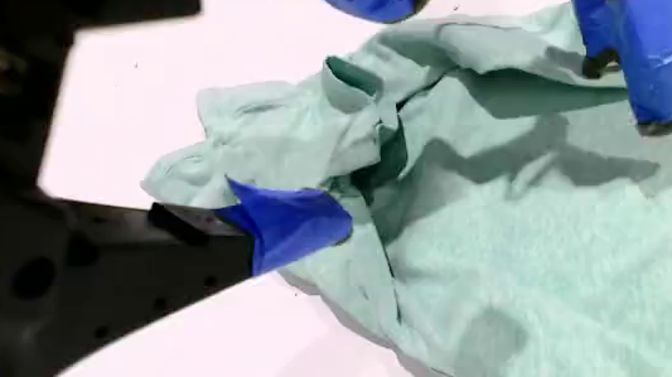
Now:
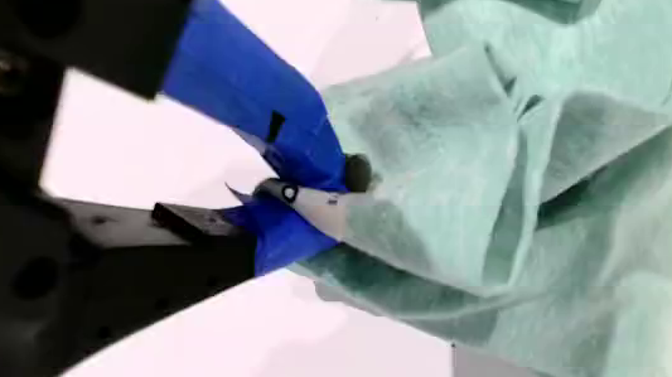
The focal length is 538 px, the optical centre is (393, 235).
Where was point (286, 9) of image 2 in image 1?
[280, 74]
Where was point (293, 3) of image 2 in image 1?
[286, 71]
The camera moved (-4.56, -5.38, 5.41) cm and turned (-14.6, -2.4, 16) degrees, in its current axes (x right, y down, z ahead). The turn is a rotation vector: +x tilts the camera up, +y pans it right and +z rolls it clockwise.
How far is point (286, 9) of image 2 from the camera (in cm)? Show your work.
In image 1: (280, 74)
Lens distortion: too large to triangulate
Depth: about 23.8 cm
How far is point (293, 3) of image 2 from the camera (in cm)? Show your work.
In image 1: (286, 71)
Lens distortion: too large to triangulate
Depth: about 23.6 cm
